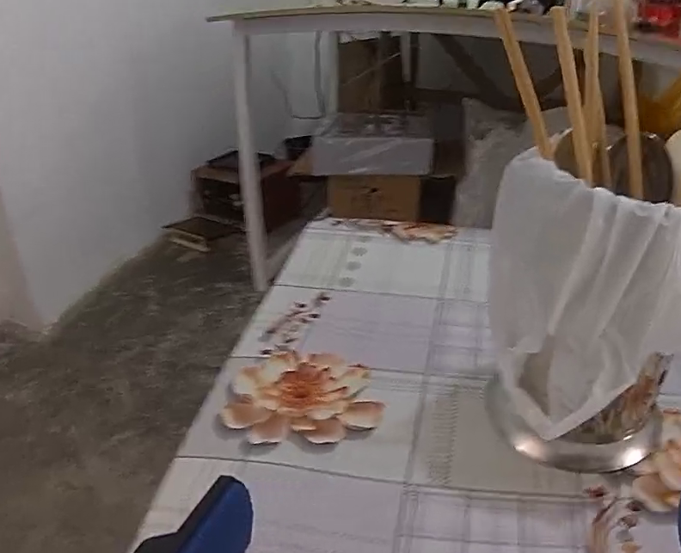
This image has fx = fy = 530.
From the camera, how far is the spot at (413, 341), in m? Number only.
0.393
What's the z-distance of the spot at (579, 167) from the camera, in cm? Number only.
24.4
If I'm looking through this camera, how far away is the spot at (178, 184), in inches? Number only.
72.0
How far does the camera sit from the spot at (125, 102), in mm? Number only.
1499
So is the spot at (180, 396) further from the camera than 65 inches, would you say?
No
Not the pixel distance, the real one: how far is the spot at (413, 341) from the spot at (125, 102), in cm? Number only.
146.0
